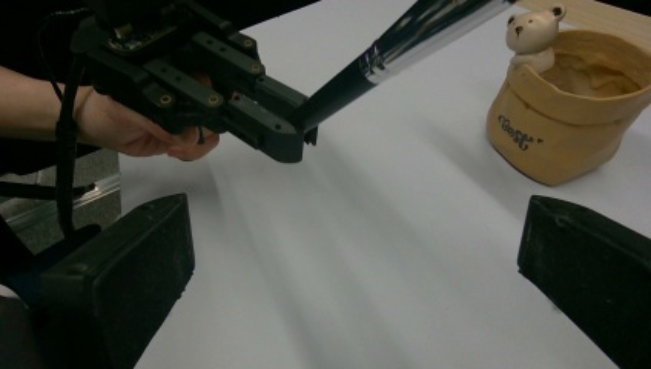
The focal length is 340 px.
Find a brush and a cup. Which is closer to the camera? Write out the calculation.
Brush: pixel (399, 46), depth ~ 9.6 cm
Cup: pixel (568, 116), depth ~ 19.3 cm
Compare the depths: 9.6 < 19.3
Closer: brush
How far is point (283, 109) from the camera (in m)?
0.169
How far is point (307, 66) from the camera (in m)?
0.399
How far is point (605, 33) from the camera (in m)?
0.213
